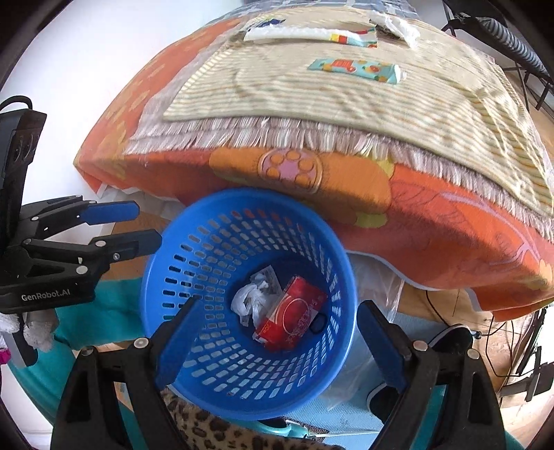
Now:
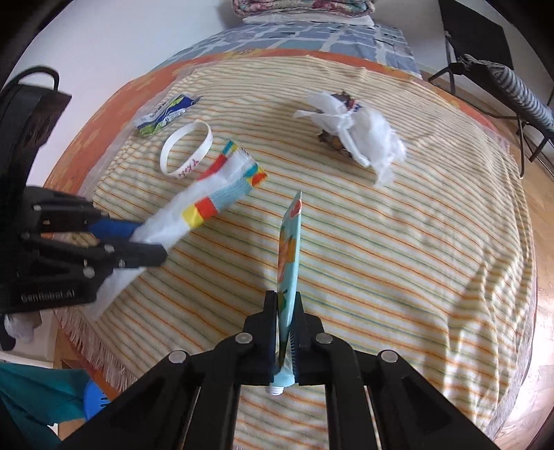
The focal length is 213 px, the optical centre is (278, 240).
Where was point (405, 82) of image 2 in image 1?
[413, 21]
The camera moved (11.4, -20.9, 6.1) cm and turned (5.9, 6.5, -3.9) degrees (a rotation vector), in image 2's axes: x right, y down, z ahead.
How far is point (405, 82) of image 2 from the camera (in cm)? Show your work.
In image 1: (413, 21)
Lens distortion: too large to triangulate
Depth by eye ≈ 21.8 cm
